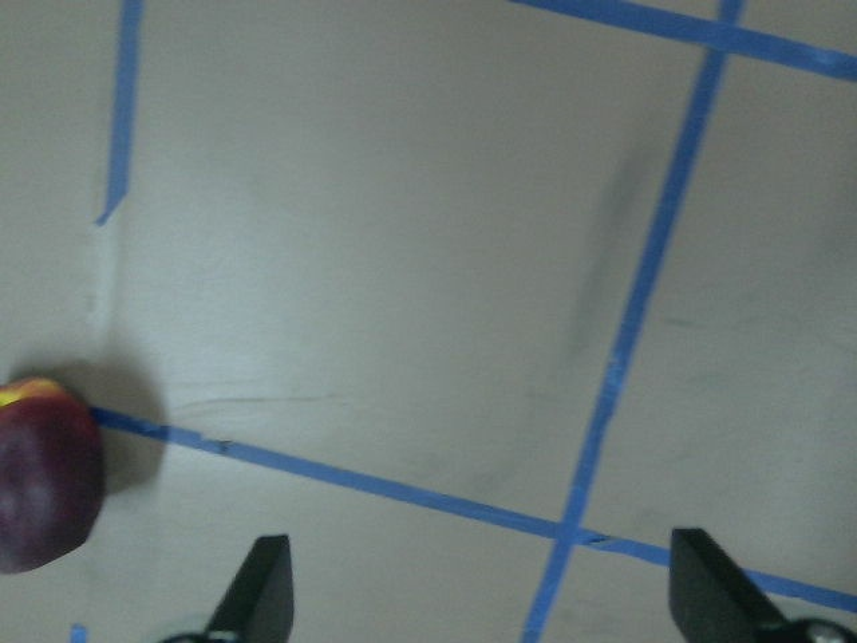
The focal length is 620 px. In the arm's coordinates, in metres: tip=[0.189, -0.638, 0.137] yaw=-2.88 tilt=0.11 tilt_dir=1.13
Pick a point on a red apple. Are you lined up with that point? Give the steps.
Red apple: at (51, 454)
Going straight down, the gripper lands at: (477, 385)
Gap right in the picture ≈ -0.187 m
Gap up in the picture ≈ -0.019 m
Picture right, in the arm's axes = (cos(yaw), sin(yaw)) = (cos(-2.88), sin(-2.88)) = (-0.966, -0.259)
Picture up, in the arm's axes = (-sin(yaw), cos(yaw)) = (0.259, -0.966)
Move = gap right × picture right + gap up × picture up = -0.187 × (-0.966, -0.259) + (-0.019) × (0.259, -0.966) = (0.176, 0.067) m
New position = tip + move = (0.189, -0.638) + (0.176, 0.067) = (0.365, -0.571) m
Distance to move = √(0.176² + 0.067²) = 0.188 m
Lined up (within 0.02 m)? 0.188 ≥ 0.02, so no
